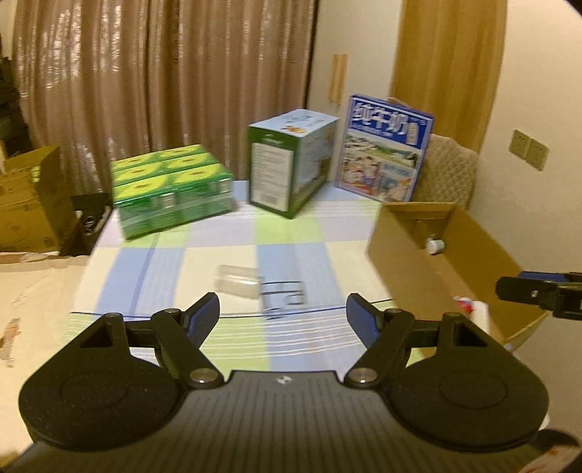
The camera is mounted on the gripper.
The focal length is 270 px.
> How far is point column 235, row 165 from point column 188, row 37?
a. 80.1 centimetres b. 9.6 centimetres c. 19.5 centimetres d. 39.6 centimetres
a
> which is deeper point column 235, row 165 or point column 188, row 37
a. point column 235, row 165 b. point column 188, row 37
a
> Work out how far point column 118, row 253 is from point column 84, row 223.
a. 103.1 centimetres b. 54.7 centimetres
a
> camera to point column 118, row 253 distance pls
a. 129.7 centimetres b. 48.3 centimetres c. 79.2 centimetres
b
